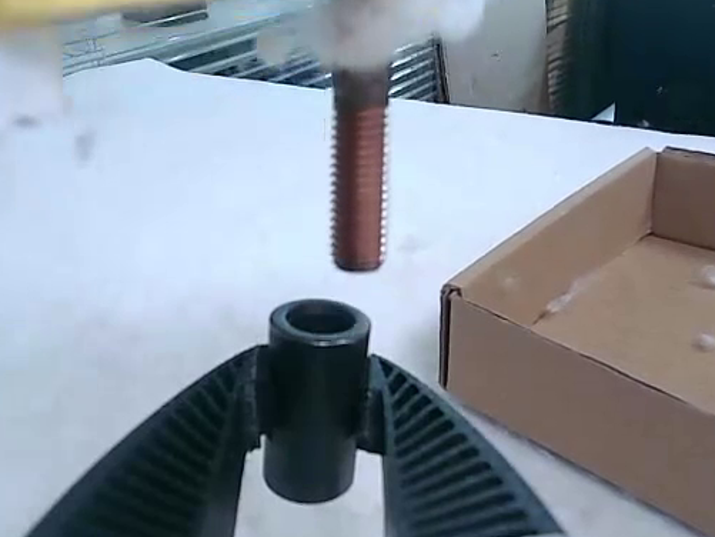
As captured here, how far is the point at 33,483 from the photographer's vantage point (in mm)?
199

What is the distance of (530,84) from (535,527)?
4.768 feet

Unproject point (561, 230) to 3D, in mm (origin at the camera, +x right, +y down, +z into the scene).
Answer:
(78, -14, 251)

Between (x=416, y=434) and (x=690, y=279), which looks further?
(x=690, y=279)

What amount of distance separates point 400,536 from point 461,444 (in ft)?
0.073

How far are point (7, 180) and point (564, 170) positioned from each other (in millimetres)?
361

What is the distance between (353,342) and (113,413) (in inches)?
5.56

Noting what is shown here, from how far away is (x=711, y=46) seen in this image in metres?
0.645

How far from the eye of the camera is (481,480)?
9.2cm

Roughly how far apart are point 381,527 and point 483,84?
122.4 centimetres

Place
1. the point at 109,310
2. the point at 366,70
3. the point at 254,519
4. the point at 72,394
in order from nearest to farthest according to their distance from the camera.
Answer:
the point at 366,70 → the point at 254,519 → the point at 72,394 → the point at 109,310

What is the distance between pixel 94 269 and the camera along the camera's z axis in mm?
315

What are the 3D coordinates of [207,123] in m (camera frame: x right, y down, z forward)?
(-0.120, -0.116, 0.512)

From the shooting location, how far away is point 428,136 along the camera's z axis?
1.481 ft

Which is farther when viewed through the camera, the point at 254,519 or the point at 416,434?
the point at 254,519

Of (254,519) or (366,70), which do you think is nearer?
(366,70)

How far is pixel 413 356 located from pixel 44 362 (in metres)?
0.145

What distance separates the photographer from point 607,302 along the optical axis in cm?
26.3

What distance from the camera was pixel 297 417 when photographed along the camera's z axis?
4.76 inches

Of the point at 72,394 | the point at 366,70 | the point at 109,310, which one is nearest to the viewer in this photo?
the point at 366,70

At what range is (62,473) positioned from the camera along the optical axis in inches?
7.94

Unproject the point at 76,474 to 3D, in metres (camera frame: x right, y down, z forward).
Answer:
(-0.089, 0.065, 0.201)

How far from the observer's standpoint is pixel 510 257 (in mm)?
226
